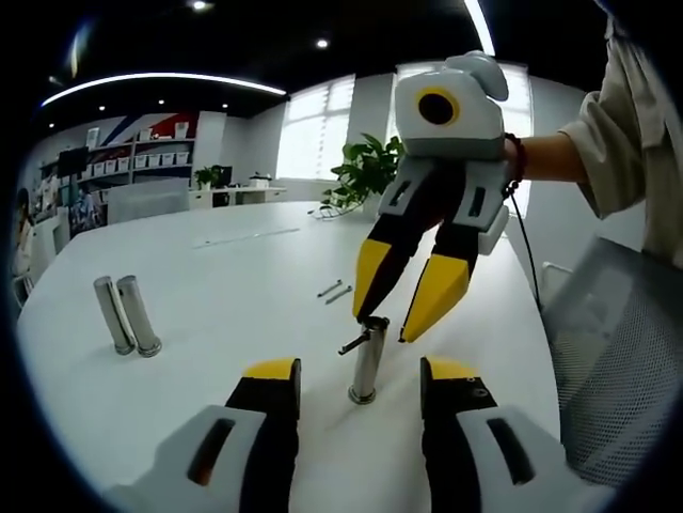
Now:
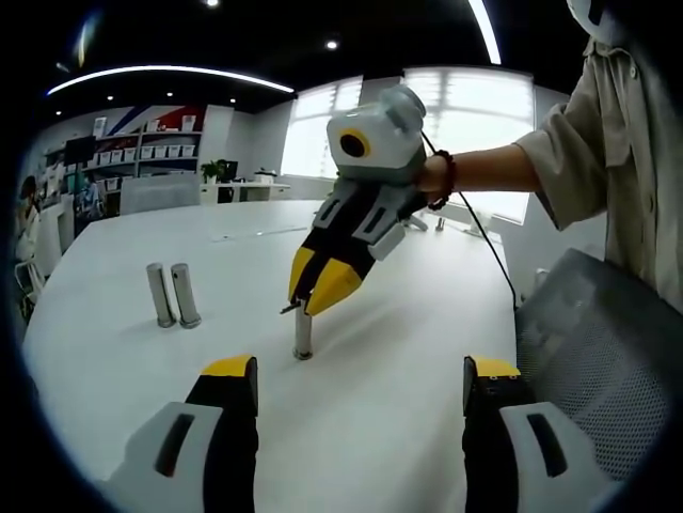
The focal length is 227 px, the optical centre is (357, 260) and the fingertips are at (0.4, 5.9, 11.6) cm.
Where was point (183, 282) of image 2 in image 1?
[132, 299]
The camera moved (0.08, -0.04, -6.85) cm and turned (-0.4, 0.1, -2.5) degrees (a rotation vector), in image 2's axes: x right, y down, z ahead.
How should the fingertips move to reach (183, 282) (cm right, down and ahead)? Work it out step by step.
Same point in image 1: (132, 299)
Lens distortion: too large to triangulate
Depth by eye ≈ 16.9 cm
Right of the camera ≈ -16.6 cm
Down from the camera ≈ 2.1 cm
Offset = (right, down, depth) − fingertips = (-16.6, 2.1, 16.9) − (0.4, 5.9, 11.6) = (-17.0, -3.8, 5.3) cm
Between the fingers? no
